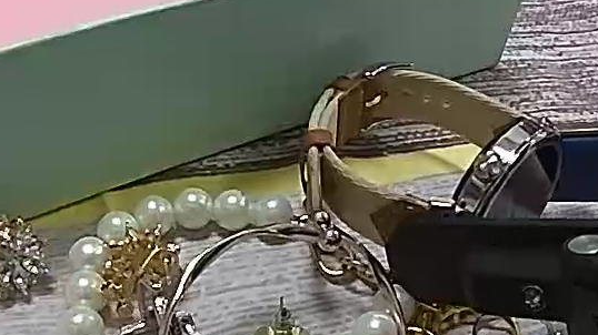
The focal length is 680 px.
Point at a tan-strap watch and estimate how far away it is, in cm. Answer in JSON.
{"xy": [512, 174], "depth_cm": 13.3}
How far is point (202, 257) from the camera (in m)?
0.155
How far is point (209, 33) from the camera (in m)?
0.149
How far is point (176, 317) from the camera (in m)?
0.142
